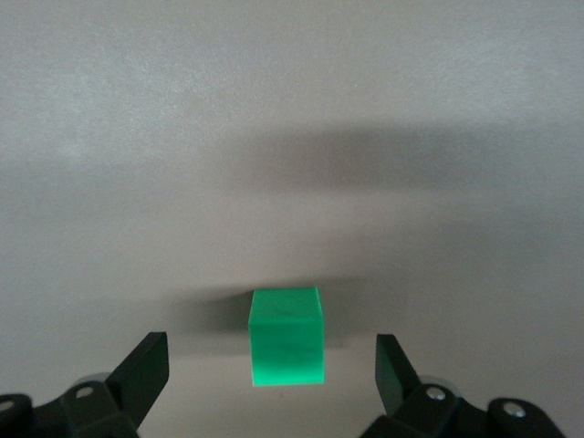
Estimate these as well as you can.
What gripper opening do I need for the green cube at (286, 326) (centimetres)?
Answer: 3.2 cm.
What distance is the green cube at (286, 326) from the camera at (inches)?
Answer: 6.2 in.
